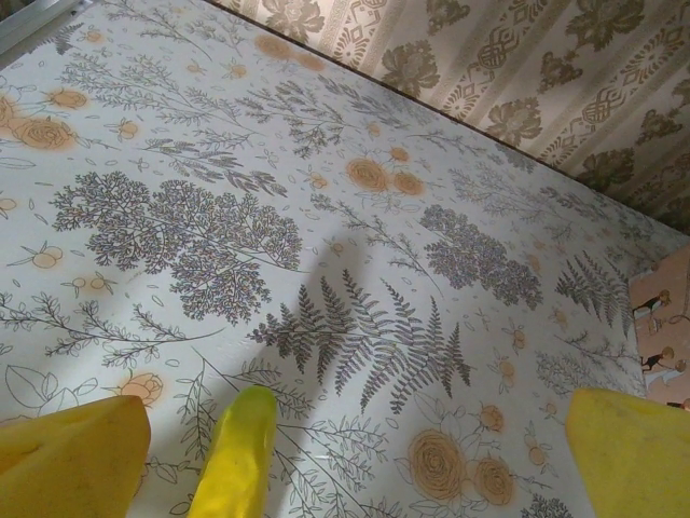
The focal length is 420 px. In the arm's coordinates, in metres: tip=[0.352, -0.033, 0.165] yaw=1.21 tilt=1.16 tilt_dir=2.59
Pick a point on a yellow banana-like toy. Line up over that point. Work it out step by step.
Yellow banana-like toy: pixel (237, 453)
Spot straight below the gripper: (263, 486)
Offset right in the image ≈ -0.011 m
Offset up in the image ≈ 0.011 m
Image right, in the arm's axes = (cos(yaw), sin(yaw)) = (cos(1.21), sin(1.21)) = (0.353, 0.936)
Image up, in the arm's axes = (-sin(yaw), cos(yaw)) = (-0.936, 0.353)
Move = offset right · image right + offset up · image up = -0.011 · (0.353, 0.936) + 0.011 · (-0.936, 0.353) = (-0.014, -0.006) m
New position = tip + move = (0.352, -0.033) + (-0.014, -0.006) = (0.338, -0.039) m
Distance to move = √((-0.014)² + (-0.006)²) = 0.015 m
Lined up before moving (within 0.02 m)? 0.015 < 0.02, so yes
